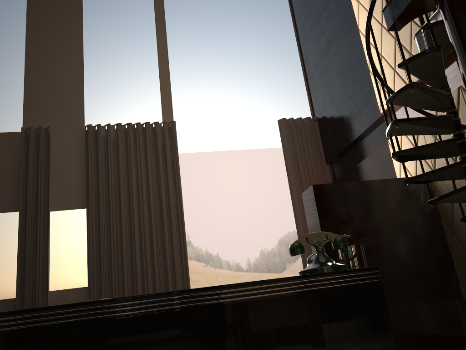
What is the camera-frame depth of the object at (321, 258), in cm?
127.4
